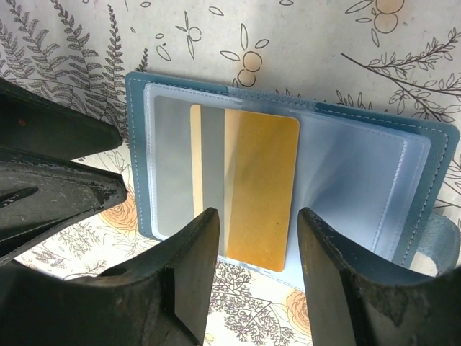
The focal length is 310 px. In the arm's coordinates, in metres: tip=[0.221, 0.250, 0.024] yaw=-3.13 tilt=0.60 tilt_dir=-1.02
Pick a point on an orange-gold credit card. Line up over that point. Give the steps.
Orange-gold credit card: pixel (261, 187)
Where the gripper would land: (262, 208)
Offset right in the image ≈ -0.001 m
Offset up in the image ≈ 0.011 m
Image right, in the arm's axes = (cos(yaw), sin(yaw)) = (cos(-3.13), sin(-3.13)) = (-1.000, -0.012)
Image up, in the arm's axes = (-sin(yaw), cos(yaw)) = (0.012, -1.000)
Move = offset right × image right + offset up × image up = -0.001 × (-1.000, -0.012) + 0.011 × (0.012, -1.000) = (0.001, -0.011) m
Target = tip + move = (0.221, 0.250) + (0.001, -0.011) = (0.222, 0.239) m
Distance to move = √(0.001² + (-0.011)²) = 0.011 m
Already lined up (within 0.02 m)? 0.011 < 0.02, so yes
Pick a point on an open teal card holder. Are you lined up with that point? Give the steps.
Open teal card holder: pixel (137, 130)
Where the gripper would land: (262, 208)
Offset right in the image ≈ -0.075 m
Offset up in the image ≈ 0.034 m
Image right, in the arm's axes = (cos(yaw), sin(yaw)) = (cos(-3.13), sin(-3.13)) = (-1.000, -0.012)
Image up, in the arm's axes = (-sin(yaw), cos(yaw)) = (0.012, -1.000)
Move = offset right × image right + offset up × image up = -0.075 × (-1.000, -0.012) + 0.034 × (0.012, -1.000) = (0.075, -0.033) m
Target = tip + move = (0.221, 0.250) + (0.075, -0.033) = (0.296, 0.217) m
Distance to move = √(0.075² + (-0.033)²) = 0.082 m
Lined up (within 0.02 m)? 0.082 ≥ 0.02, so no
